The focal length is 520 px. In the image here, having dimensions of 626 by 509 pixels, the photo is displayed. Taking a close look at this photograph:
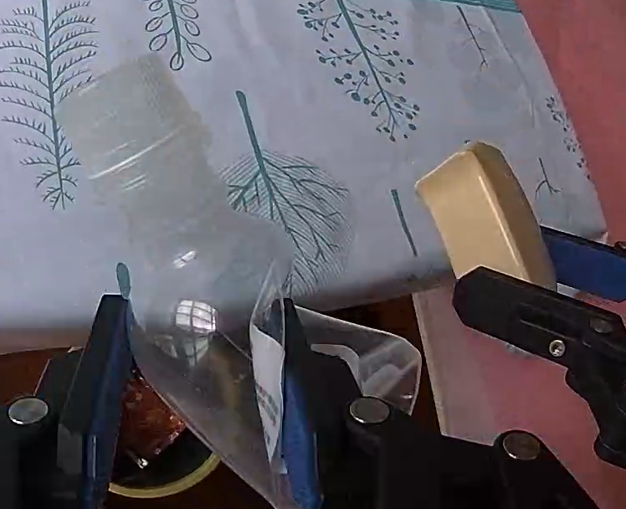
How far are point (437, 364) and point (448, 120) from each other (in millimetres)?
462

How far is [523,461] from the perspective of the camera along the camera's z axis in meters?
0.076

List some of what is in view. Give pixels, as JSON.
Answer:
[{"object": "clear pouch", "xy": [173, 236]}]

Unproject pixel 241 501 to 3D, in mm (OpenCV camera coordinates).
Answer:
(-102, 431, 822)

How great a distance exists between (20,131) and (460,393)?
63.5 cm

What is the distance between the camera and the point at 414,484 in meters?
0.071

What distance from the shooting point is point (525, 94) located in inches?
15.93

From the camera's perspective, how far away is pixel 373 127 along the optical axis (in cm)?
32.3

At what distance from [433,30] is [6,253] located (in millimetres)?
345

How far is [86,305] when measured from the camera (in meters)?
0.227

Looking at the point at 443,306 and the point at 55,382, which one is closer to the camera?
the point at 55,382

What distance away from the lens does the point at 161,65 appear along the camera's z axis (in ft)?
0.903

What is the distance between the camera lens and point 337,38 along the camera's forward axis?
1.095 feet

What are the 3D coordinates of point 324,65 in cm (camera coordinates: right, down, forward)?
(1.1, -12.2, 32.2)

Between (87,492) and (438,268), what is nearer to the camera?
(87,492)

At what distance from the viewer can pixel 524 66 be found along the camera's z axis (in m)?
0.417

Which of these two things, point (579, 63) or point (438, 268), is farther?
point (579, 63)

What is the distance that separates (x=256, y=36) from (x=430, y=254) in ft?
0.575
